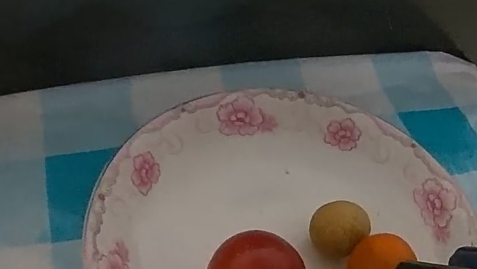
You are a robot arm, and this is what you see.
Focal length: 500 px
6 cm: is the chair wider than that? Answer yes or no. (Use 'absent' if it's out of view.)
absent
